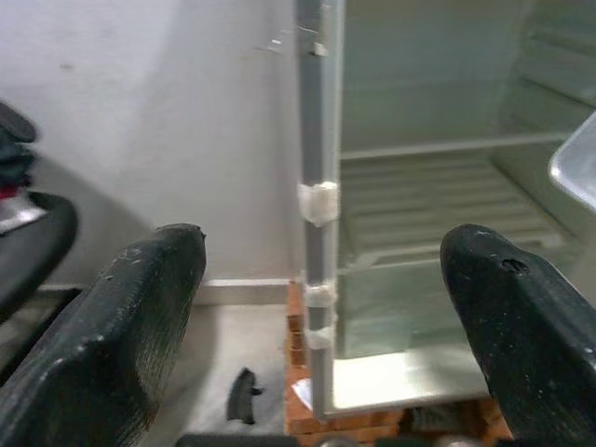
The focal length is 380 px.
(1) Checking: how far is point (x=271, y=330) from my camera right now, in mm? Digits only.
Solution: 999
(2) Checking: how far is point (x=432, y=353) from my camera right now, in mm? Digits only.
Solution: 654
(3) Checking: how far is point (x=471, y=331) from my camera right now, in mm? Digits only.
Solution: 87
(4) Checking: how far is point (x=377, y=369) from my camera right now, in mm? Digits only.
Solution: 638
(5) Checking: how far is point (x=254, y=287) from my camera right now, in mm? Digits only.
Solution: 1019
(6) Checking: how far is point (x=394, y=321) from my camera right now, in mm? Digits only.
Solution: 615
